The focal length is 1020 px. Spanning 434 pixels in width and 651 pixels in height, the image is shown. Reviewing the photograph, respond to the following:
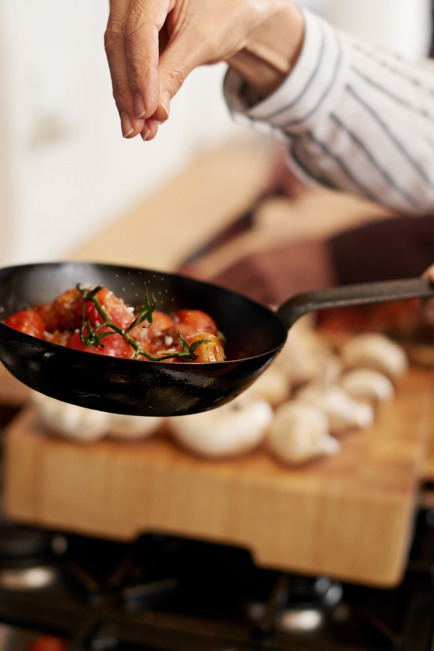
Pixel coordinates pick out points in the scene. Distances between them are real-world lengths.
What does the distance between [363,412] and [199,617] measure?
0.25 meters

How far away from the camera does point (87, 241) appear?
1.62 meters

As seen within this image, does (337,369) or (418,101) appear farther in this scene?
(337,369)

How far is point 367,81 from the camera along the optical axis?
2.77ft

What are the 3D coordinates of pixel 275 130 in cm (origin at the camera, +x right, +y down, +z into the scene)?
(5, -16, 85)

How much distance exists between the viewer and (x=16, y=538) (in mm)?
889

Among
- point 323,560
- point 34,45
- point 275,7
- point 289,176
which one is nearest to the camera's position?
point 275,7

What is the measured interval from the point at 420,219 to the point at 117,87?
0.88 m

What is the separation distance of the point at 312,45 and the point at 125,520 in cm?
43

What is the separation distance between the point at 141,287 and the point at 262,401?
0.28 m

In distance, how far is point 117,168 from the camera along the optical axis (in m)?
1.71

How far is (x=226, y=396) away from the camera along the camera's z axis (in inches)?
22.9

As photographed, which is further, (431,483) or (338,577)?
(431,483)

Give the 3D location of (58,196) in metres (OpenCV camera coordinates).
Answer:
(-0.24, -0.19, 1.50)

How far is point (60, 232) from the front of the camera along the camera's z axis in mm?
1525

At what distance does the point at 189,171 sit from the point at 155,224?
1.26ft

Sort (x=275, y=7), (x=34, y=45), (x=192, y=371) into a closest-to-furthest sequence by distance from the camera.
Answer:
(x=192, y=371)
(x=275, y=7)
(x=34, y=45)

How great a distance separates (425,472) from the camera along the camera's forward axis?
104 centimetres

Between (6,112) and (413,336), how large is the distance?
1.96ft

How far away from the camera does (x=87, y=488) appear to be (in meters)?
0.89

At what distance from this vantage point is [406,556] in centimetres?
92

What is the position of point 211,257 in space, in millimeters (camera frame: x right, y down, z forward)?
(-8, -98, 1469)

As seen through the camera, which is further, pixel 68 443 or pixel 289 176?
pixel 289 176
